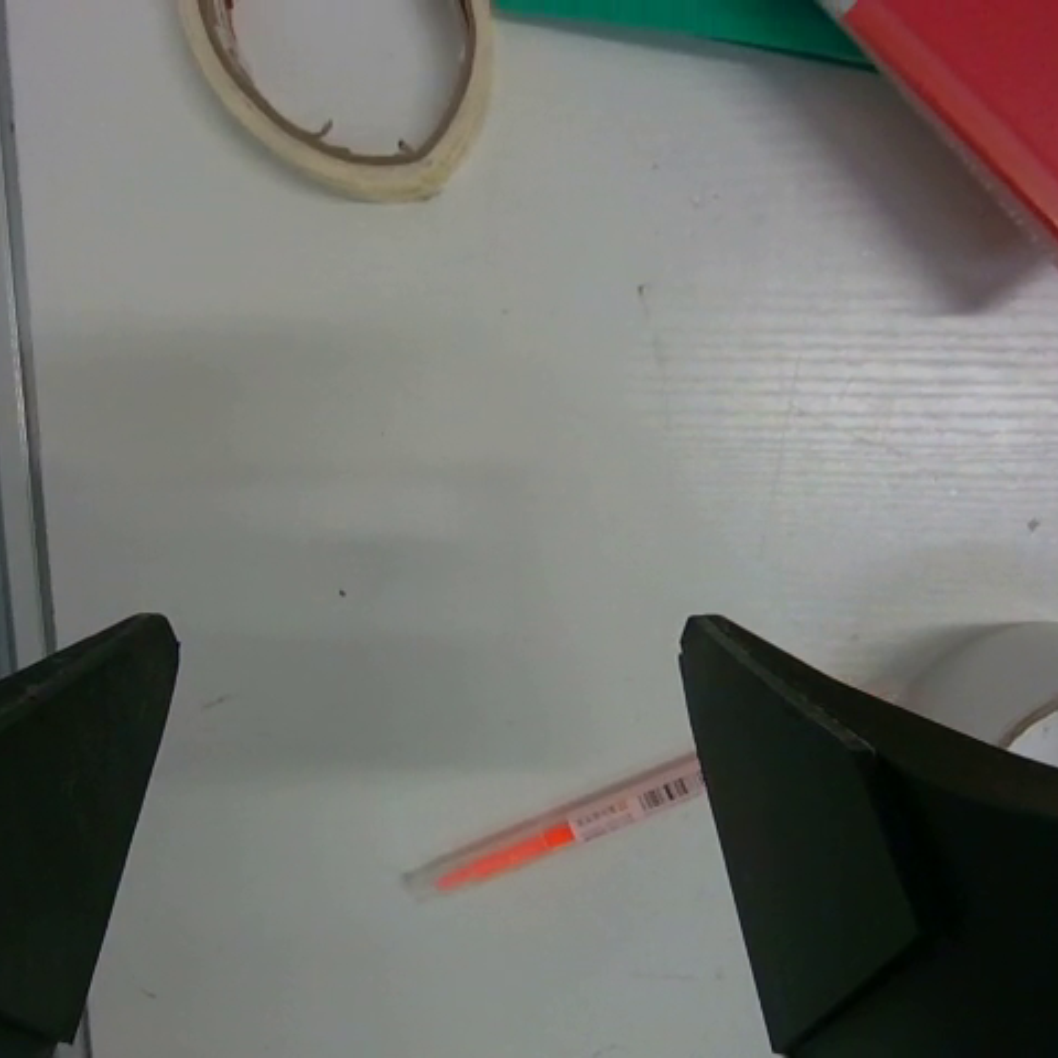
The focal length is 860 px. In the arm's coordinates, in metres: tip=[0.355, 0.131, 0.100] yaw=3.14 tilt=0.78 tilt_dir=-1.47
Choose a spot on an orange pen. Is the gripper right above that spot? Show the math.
Orange pen: pixel (668, 783)
Where the gripper would land: (473, 559)
Error right in the image ~ 0.056 m
Error up in the image ~ -0.065 m
Image right, in the arm's axes = (cos(yaw), sin(yaw)) = (cos(3.14), sin(3.14)) = (-1.000, 0.002)
Image up, in the arm's axes = (-sin(yaw), cos(yaw)) = (-0.002, -1.000)
Move = error right * image right + error up * image up = 0.056 * (-1.000, 0.002) + (-0.065) * (-0.002, -1.000) = (-0.056, 0.065) m
Goal = tip + move = (0.355, 0.131) + (-0.056, 0.065) = (0.299, 0.196) m
Length of the move = sqrt((-0.056)**2 + 0.065**2) = 0.086 m
Lined up (within 0.02 m)? 0.086 >= 0.02, so no
